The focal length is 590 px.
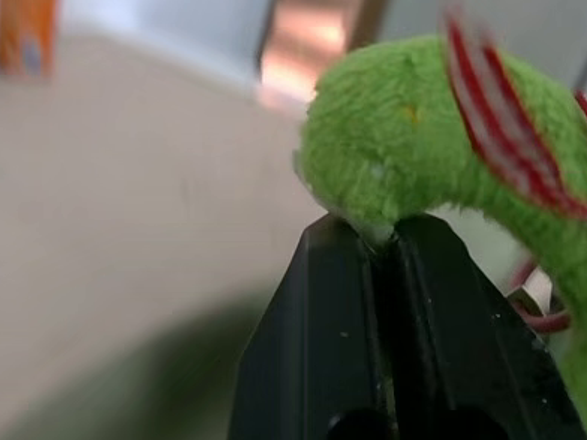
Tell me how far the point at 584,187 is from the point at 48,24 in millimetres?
603

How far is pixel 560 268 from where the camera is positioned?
0.294 feet

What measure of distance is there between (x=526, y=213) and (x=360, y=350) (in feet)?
0.13

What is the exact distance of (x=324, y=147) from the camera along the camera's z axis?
0.09 meters

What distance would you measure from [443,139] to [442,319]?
0.096 ft

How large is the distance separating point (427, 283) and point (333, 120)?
29 millimetres

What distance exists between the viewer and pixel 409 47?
0.288 ft

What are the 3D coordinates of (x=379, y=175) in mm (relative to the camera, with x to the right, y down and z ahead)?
(12, -6, 84)

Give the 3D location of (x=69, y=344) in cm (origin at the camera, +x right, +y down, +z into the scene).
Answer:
(-11.1, 6.2, 29.9)

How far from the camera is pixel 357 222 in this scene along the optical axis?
85 millimetres

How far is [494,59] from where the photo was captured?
8.7 centimetres

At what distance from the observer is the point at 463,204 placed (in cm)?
8.8

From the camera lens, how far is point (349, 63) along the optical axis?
0.09m

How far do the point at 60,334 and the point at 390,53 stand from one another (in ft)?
0.88

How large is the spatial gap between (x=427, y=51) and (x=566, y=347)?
1.99 inches

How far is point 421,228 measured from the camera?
0.08 meters

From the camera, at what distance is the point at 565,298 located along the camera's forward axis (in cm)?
9.1

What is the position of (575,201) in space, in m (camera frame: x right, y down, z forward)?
(0.041, -0.003, 0.084)
